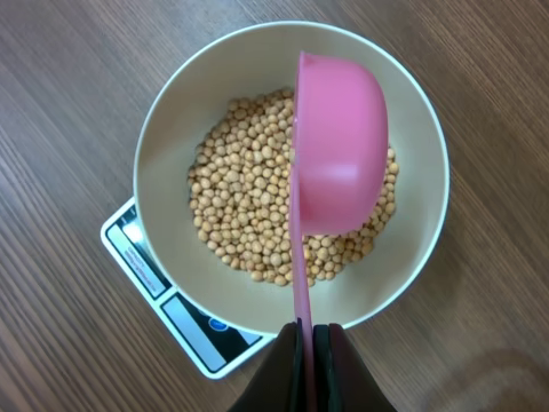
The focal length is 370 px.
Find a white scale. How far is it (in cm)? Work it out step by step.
Position in the image: (217, 345)
Endpoints: (105, 222), (243, 361)
Apparent size = √((243 − 105)² + (361 − 222)²) = 196 px
Physical size ≈ 15.2 cm
Depth = focal length × physical size / apparent size = 370 × 15.2 / 196 = 28.7 cm
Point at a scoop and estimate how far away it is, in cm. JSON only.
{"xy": [339, 120], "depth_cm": 11.9}
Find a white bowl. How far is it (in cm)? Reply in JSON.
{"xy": [243, 66], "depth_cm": 22.0}
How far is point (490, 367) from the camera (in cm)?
28.8
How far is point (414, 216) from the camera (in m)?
0.217
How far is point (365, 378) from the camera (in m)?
0.066
